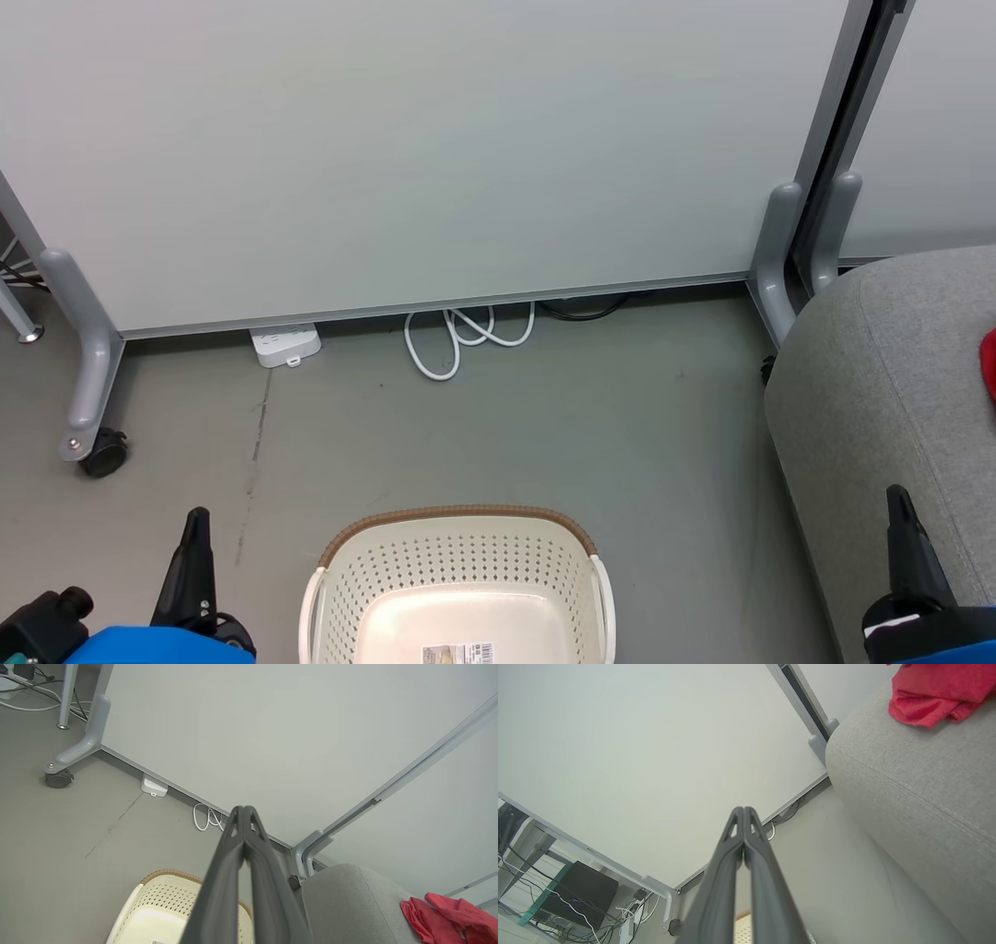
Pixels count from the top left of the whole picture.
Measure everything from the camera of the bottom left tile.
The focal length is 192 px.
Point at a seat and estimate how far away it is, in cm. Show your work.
Location: (349, 901)
Edge pixels: (303, 903), (400, 903)
Size in pixels = 400 - 303 = 97 px
Real size ≈ 28.0 cm
Depth = focal length · real size / size in pixels = 192 · 28.0 / 97 = 55.4 cm
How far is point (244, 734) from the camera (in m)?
0.627
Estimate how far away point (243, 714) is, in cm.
59.3
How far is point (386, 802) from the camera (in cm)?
78.5
